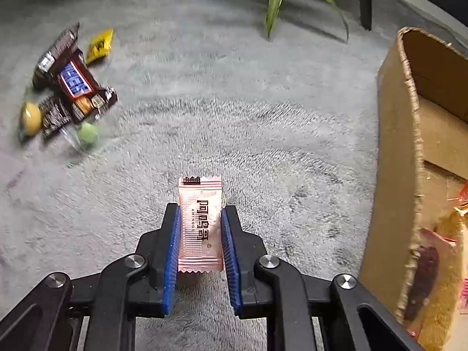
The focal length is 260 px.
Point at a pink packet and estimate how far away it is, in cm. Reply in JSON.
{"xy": [199, 195], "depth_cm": 12.2}
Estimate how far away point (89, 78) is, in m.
0.20
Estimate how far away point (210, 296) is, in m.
0.13
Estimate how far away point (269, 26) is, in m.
0.21
